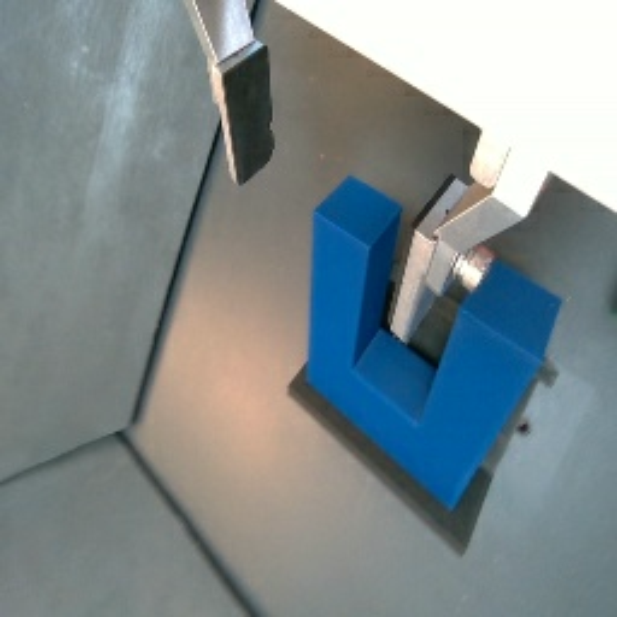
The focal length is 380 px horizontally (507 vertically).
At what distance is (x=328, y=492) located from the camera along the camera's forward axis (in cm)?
26.8

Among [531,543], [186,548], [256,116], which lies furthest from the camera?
[186,548]

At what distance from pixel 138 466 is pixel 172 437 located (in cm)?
4.6

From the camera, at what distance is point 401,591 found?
9.62 inches

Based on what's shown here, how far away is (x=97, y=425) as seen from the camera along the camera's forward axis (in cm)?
34.8

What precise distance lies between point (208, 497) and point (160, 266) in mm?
155

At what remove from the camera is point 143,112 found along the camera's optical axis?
295 millimetres

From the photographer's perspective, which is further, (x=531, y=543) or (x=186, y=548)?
(x=186, y=548)

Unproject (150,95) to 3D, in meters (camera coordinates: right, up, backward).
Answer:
(-0.118, 0.125, -0.293)

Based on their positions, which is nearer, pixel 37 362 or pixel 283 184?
pixel 283 184

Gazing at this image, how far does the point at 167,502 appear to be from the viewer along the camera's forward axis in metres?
0.339

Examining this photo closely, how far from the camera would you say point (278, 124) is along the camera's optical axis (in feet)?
0.951

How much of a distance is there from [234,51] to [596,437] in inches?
8.92

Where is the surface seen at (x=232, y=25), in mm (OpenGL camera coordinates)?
(-25, 77, -135)

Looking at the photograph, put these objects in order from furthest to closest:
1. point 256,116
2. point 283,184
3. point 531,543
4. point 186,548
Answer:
1. point 186,548
2. point 283,184
3. point 531,543
4. point 256,116

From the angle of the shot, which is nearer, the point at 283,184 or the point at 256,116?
the point at 256,116

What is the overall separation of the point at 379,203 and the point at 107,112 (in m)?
0.232

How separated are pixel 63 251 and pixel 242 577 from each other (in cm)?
24.8

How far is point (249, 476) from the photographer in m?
0.301

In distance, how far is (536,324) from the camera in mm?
138

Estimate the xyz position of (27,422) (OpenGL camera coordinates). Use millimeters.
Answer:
(-245, -77, -333)

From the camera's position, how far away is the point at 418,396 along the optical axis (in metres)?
0.198

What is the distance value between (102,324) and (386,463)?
0.839 ft
